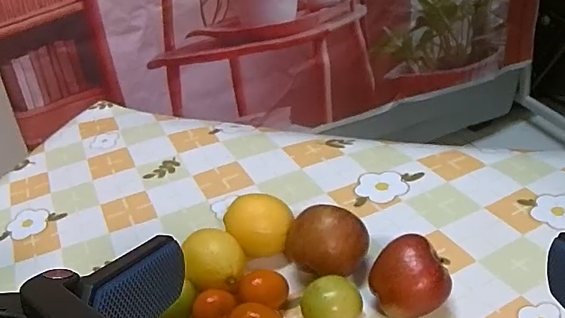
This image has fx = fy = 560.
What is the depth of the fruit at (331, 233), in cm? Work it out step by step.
Physical span ≈ 6.3 cm
Opposite edges: (311, 275), (344, 208)
Apparent span = √((344 − 311)² + (275 − 208)²) = 75 px
Distance = focal length × physical span ÷ apparent span = 560 × 6.3 ÷ 75 = 47.0 cm
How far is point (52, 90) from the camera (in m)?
0.906
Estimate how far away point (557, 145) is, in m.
1.483
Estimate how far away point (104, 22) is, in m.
0.915
